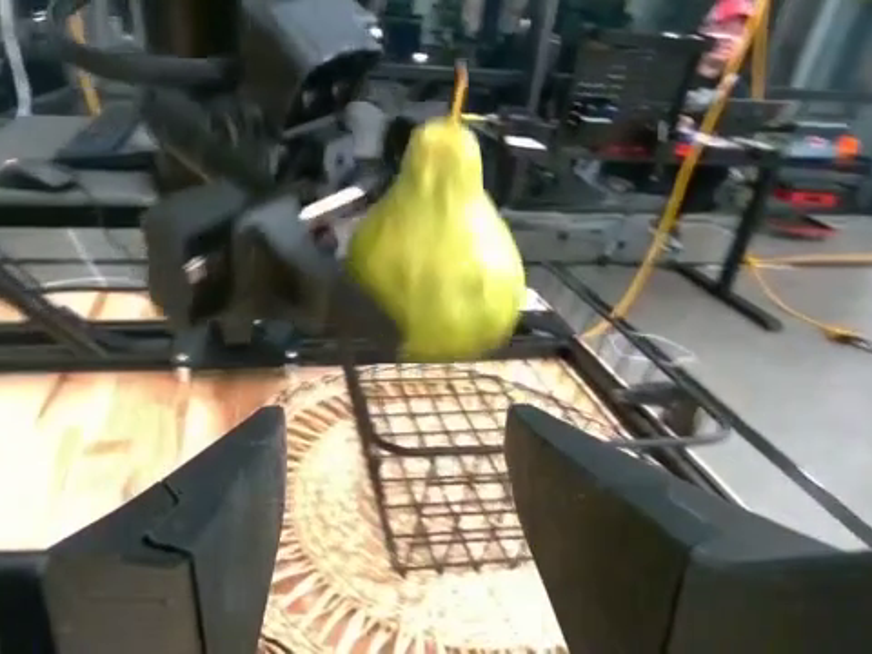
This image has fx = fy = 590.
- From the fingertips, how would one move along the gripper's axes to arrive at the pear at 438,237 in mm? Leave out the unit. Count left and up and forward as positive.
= (-17, +17, +86)
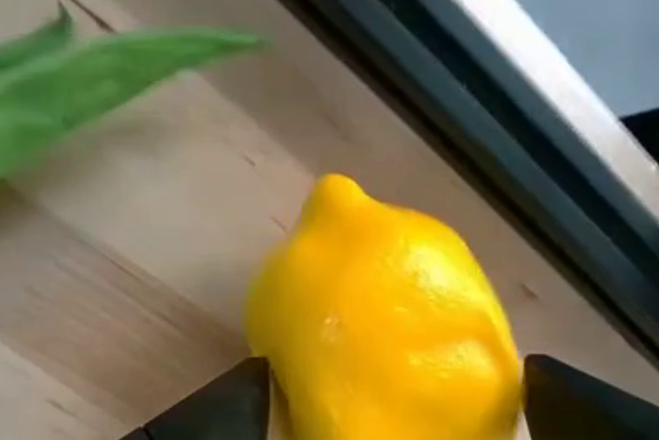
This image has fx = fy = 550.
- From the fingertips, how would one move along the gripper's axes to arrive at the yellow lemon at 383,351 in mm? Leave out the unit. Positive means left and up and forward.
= (+5, +13, -13)
